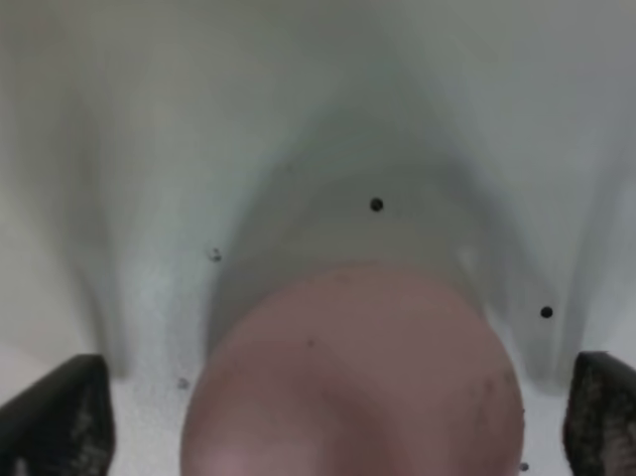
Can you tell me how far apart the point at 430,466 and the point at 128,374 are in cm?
7.3

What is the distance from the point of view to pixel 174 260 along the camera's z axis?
0.425 feet

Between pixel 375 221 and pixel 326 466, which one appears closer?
pixel 326 466

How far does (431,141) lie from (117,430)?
9.7 cm

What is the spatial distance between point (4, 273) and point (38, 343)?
0.017 metres

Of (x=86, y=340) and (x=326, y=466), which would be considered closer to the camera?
(x=326, y=466)

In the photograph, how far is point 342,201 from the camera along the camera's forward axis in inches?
4.93

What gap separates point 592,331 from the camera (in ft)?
0.448

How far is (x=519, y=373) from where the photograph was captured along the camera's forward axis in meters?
0.140

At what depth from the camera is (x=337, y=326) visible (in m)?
0.106

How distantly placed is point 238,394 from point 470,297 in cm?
5.6

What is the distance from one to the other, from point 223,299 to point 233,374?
2.8 centimetres

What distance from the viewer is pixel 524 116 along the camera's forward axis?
0.120 meters

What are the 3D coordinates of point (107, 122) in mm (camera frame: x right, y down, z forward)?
(-41, -22, 120)

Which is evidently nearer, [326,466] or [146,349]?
[326,466]

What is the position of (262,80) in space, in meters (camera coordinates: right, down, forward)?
(-0.011, -0.030, 0.117)

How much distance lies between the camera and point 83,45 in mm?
115

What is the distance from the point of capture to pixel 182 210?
0.413 ft

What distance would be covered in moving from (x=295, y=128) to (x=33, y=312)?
69mm

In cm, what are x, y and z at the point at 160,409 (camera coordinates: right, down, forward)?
(-3.6, 3.9, 14.2)

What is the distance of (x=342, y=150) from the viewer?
4.79 inches
